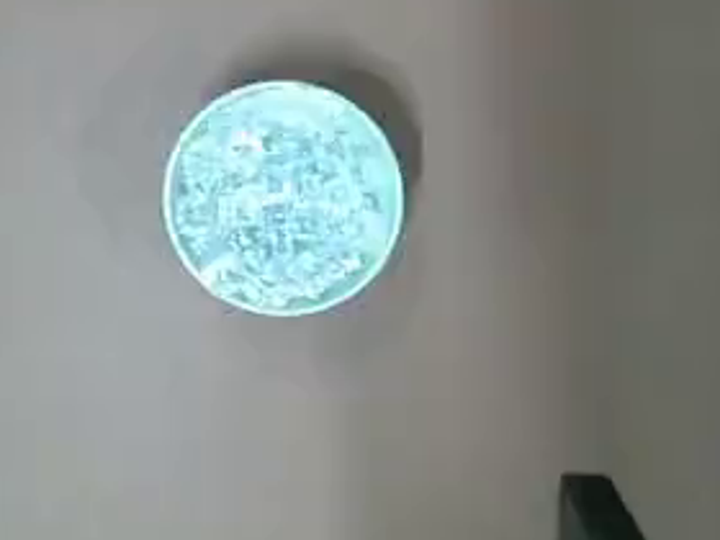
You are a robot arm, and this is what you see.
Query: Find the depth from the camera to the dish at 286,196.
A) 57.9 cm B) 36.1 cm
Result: A
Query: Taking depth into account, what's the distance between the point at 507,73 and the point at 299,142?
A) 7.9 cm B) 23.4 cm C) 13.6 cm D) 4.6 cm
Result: C
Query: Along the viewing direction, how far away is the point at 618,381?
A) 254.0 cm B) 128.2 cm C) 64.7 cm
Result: C
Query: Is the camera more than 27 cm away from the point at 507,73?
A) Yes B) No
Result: A
